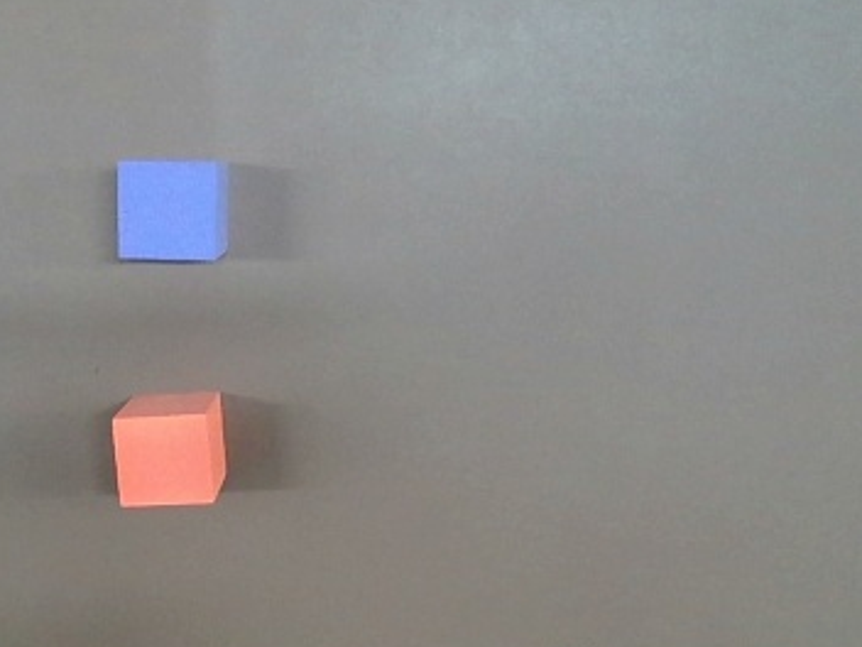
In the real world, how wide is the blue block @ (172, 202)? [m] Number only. 0.067
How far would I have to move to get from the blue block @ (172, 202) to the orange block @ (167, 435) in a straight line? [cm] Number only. 14.9
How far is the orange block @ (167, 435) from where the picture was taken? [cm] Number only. 61.1
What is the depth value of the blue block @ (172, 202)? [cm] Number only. 58.5
